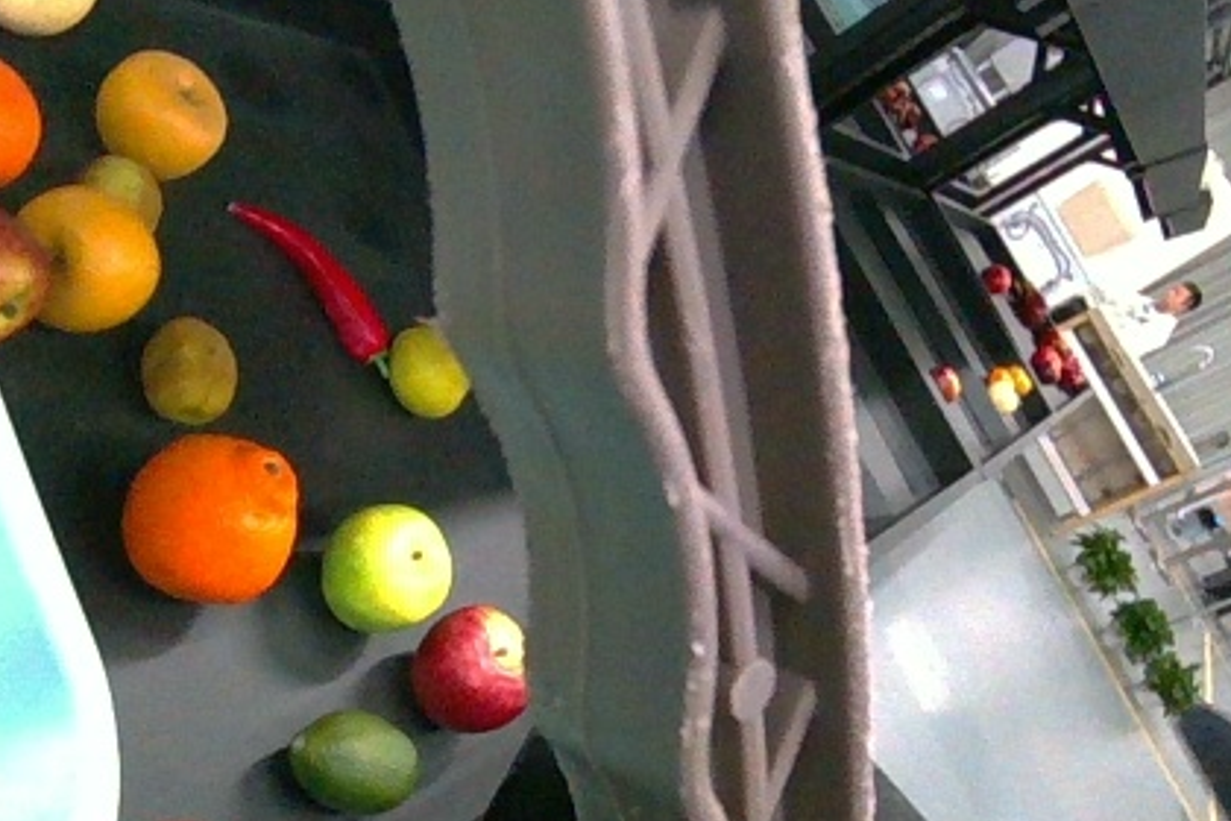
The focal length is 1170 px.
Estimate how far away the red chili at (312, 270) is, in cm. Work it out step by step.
True size ≈ 13.6 cm
Opposite edges: (262, 209), (382, 353)
Size in the image = sqrt((382 - 262)^2 + (353 - 209)^2) = 187 px
Depth = focal length * true size / size in the image = 1170 * 13.6 / 187 = 85.1 cm
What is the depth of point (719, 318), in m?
0.064
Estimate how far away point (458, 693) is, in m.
0.729
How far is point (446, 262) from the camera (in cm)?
6.7
